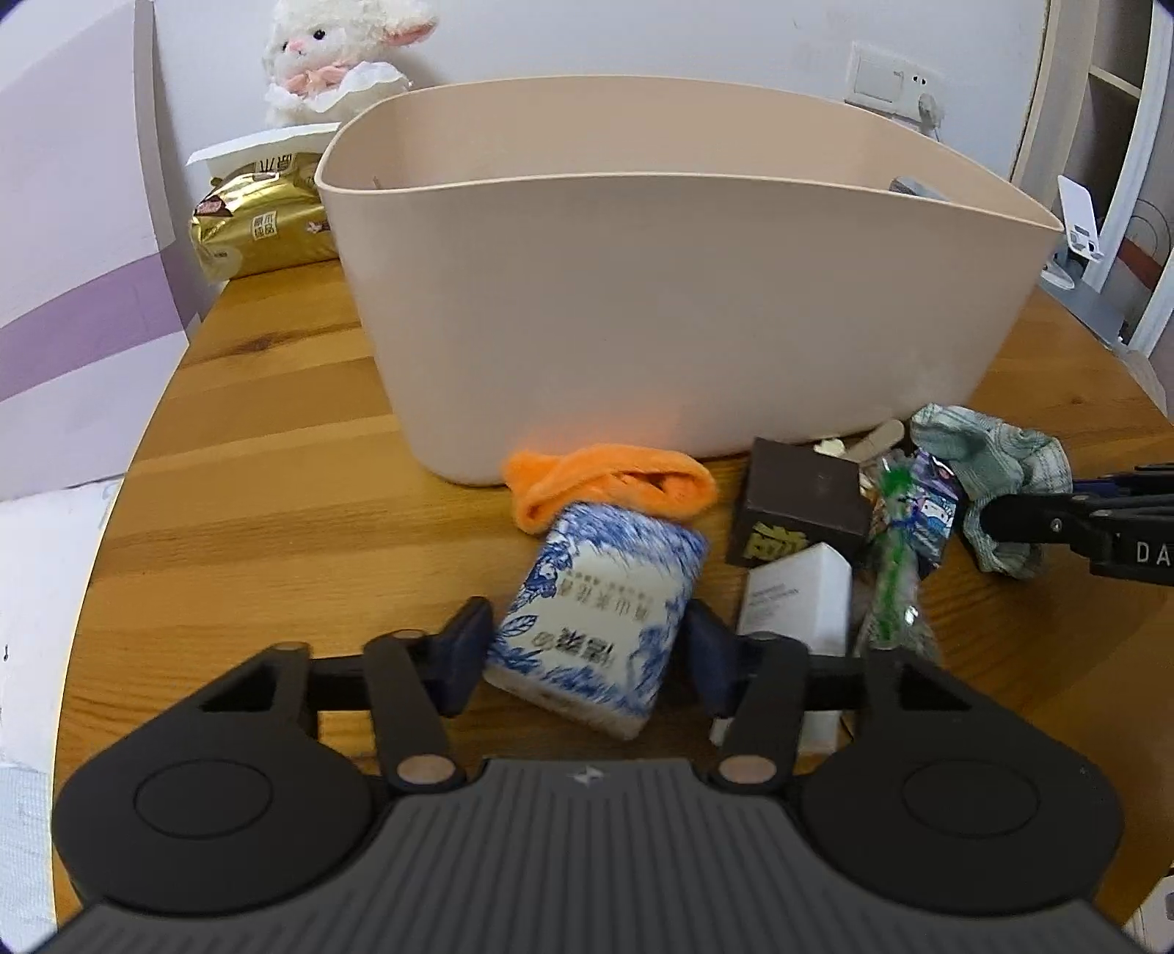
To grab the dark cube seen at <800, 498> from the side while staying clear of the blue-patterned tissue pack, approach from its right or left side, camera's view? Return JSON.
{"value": "right"}

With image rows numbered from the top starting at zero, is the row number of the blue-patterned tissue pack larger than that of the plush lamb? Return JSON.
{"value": "yes"}

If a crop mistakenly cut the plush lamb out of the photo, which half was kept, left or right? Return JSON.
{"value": "right"}

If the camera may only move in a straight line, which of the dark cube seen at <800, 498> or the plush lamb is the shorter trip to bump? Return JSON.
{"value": "the dark cube"}

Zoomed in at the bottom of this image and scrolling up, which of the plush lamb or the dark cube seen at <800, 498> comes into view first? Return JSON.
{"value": "the dark cube"}

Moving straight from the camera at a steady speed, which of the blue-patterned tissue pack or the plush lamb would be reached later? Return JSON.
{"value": "the plush lamb"}

